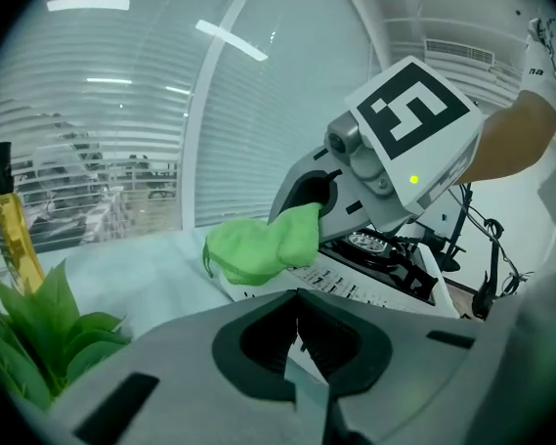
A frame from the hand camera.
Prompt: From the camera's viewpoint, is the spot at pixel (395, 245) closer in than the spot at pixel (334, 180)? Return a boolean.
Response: false

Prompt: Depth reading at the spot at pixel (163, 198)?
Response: about 30.6 cm

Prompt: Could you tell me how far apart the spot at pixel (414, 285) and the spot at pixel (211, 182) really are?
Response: about 48.1 cm

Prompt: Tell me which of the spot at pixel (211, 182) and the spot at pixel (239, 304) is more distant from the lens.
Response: the spot at pixel (211, 182)

